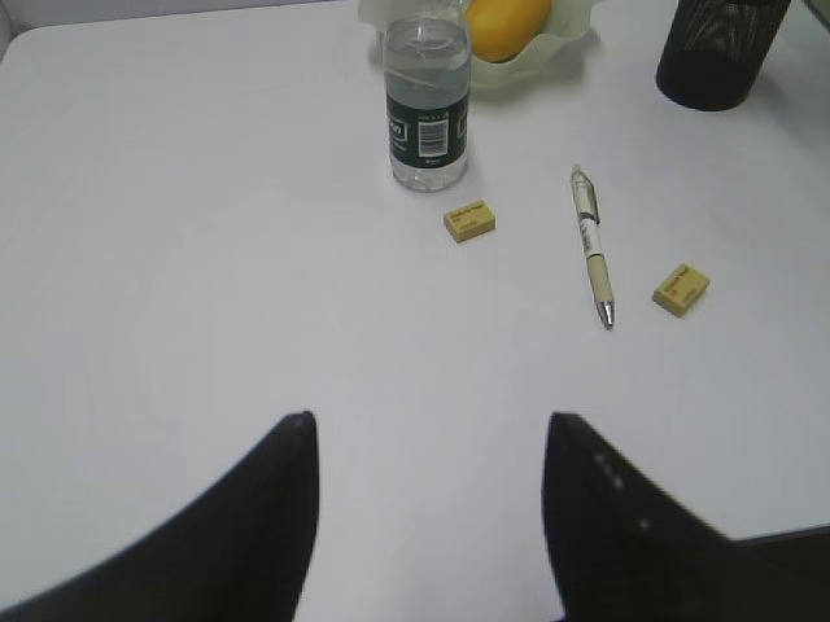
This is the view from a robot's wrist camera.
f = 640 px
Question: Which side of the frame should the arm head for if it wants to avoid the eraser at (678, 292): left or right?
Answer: left

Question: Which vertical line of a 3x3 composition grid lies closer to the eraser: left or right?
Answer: right

